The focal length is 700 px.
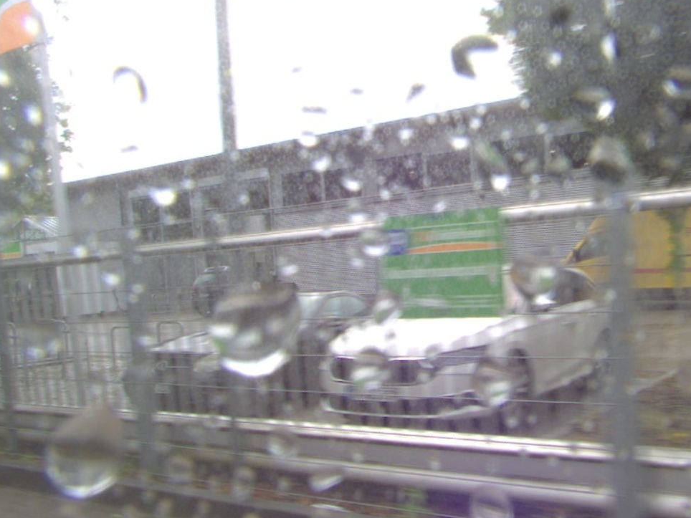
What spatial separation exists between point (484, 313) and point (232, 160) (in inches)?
97.8

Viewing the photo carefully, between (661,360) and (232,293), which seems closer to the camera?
(661,360)

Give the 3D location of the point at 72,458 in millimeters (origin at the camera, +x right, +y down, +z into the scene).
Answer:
(-2122, 1519, 5707)

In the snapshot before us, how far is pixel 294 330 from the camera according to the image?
442cm

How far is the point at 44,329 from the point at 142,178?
32427 mm

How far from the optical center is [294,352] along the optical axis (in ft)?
14.6

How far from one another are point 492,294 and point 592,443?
1.89 m

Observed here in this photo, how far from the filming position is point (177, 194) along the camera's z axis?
35.8 meters

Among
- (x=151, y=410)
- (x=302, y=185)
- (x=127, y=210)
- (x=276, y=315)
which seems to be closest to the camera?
(x=276, y=315)

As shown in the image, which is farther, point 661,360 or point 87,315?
point 87,315

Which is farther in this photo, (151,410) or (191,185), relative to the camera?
(191,185)

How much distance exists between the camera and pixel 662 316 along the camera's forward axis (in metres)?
3.10

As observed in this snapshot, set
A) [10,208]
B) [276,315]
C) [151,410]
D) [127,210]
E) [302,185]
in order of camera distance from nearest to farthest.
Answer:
[276,315] < [151,410] < [10,208] < [302,185] < [127,210]

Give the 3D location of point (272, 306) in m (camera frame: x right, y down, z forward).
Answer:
(-0.45, 0.29, 4.49)

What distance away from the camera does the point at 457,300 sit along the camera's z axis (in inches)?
134

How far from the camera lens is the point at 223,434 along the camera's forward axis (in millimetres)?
4692

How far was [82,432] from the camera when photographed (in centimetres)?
564

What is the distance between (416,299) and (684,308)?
129 cm

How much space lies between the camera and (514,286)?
10.5 feet

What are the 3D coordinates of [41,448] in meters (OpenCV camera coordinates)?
(-2.55, 1.56, 6.21)

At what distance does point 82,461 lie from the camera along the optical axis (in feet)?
18.2

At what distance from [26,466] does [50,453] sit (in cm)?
39

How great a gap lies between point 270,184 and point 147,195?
8.11 m
